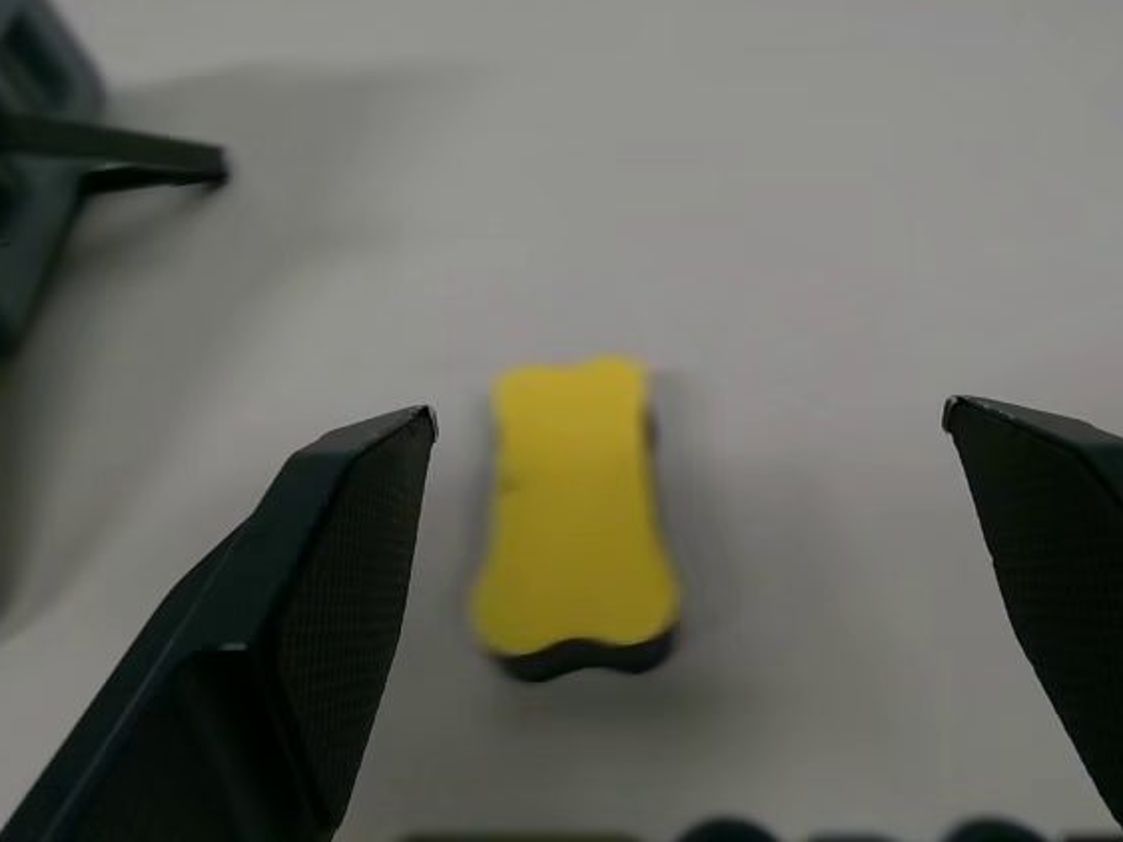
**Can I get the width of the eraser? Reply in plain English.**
0.031 metres wide.

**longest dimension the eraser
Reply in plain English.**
It's about 0.059 metres long.

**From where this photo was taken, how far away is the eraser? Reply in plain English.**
The camera is 0.144 metres from the eraser.

